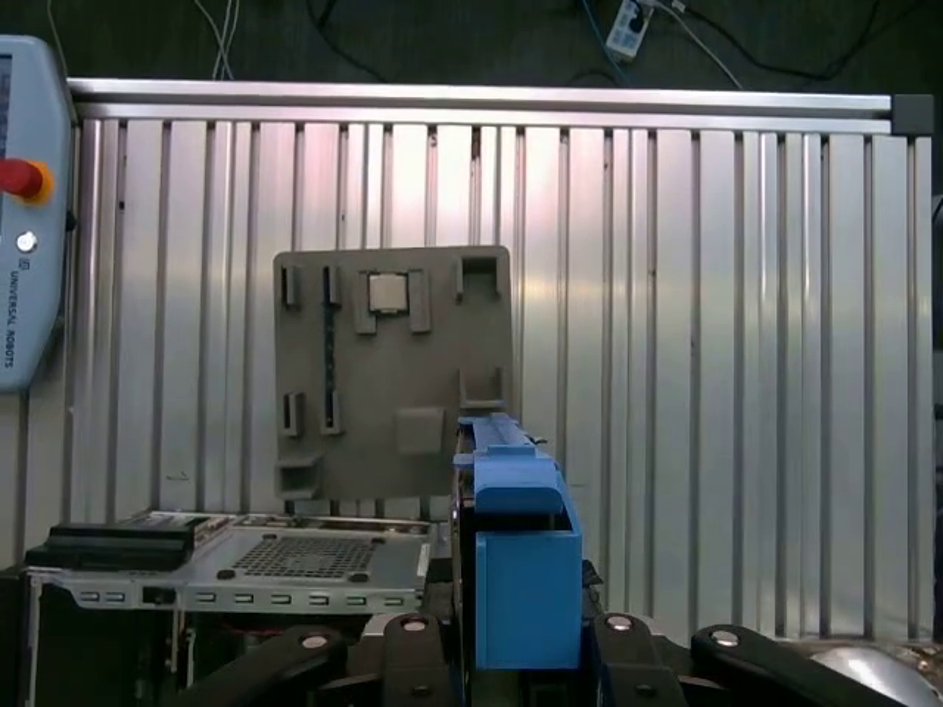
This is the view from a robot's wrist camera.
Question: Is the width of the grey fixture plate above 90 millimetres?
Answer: Yes.

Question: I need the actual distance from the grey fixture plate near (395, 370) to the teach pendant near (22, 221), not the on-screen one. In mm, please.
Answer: Estimated: 332 millimetres.

